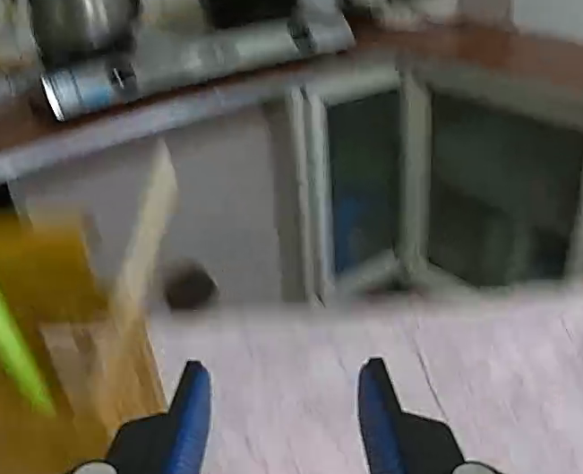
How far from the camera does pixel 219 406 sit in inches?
14.28

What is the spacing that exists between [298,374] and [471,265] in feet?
3.644

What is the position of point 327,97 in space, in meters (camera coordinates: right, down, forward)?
(0.079, -0.306, 1.183)

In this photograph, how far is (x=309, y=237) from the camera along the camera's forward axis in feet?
4.332

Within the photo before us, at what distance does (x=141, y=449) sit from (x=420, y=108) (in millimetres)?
1296

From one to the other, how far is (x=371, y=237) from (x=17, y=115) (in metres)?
0.938

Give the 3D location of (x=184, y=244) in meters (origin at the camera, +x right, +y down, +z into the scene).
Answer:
(-0.232, 0.016, 1.188)

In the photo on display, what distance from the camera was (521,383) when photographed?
35.4 cm

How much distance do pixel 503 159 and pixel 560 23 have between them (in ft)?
2.035

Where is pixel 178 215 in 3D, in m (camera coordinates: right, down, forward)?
(-0.238, -0.045, 1.148)

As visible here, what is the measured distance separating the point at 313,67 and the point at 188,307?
1.992ft

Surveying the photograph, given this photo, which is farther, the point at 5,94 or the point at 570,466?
the point at 5,94

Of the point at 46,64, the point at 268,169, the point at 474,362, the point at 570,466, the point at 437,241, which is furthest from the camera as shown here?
the point at 437,241

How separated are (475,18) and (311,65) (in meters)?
0.839

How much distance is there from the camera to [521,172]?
3.759 ft

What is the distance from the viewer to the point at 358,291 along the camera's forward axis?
1.514m

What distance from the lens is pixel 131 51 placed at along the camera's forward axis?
1048 mm

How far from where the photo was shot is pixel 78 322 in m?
0.268

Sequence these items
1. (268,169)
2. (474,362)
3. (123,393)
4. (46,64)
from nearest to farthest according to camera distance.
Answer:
(123,393)
(474,362)
(46,64)
(268,169)

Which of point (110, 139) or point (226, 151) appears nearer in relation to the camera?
point (110, 139)

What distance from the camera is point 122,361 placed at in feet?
0.766

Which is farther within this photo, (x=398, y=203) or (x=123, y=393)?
(x=398, y=203)

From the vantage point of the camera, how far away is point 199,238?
120.6 cm
